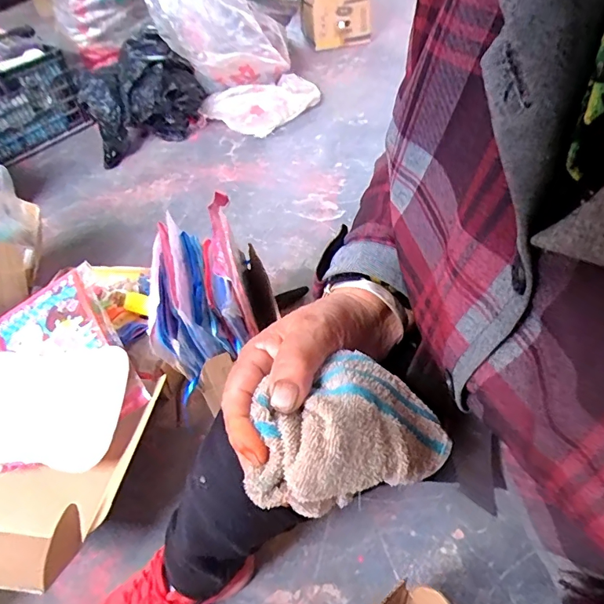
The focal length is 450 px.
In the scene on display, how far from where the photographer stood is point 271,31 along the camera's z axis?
72.71 inches

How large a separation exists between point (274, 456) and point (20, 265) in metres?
0.98

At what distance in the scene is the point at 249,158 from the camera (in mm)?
1481

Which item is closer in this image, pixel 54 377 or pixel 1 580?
pixel 1 580

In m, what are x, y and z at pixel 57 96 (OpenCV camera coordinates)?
(-0.896, -0.752, 1.636)

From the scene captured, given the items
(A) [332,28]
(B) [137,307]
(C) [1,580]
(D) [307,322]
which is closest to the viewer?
(D) [307,322]

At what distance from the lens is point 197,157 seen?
1.51 metres

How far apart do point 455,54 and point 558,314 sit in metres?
0.13

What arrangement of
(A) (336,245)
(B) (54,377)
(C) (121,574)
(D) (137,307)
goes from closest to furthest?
1. (A) (336,245)
2. (C) (121,574)
3. (B) (54,377)
4. (D) (137,307)

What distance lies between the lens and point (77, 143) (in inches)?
66.26

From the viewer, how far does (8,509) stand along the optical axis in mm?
609

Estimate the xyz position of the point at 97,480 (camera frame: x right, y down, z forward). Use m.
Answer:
(-0.285, 0.249, 0.622)

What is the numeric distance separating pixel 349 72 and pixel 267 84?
0.42 meters

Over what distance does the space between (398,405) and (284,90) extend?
1737mm

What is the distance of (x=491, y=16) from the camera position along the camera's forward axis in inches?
7.70

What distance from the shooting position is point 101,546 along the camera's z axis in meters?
0.66

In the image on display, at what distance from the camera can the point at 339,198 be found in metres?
1.28

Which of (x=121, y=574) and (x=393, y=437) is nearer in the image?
(x=393, y=437)

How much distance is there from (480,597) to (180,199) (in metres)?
1.16

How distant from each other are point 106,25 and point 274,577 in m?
1.83

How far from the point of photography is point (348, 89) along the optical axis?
1.80 metres

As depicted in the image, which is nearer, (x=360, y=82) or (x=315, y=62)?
(x=360, y=82)

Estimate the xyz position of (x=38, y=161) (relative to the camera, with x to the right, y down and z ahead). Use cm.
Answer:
(-96.1, -51.3, 162.4)
